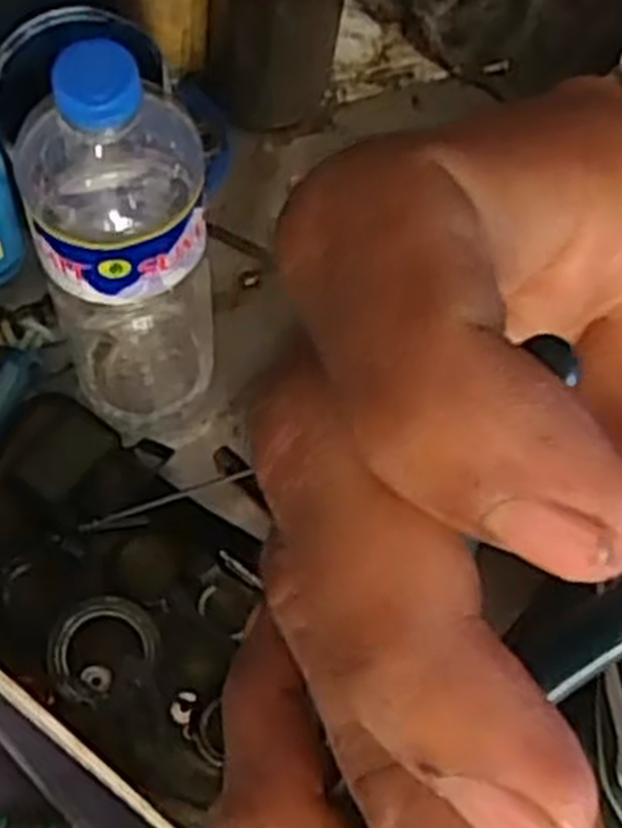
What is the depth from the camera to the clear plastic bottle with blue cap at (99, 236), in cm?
48.8
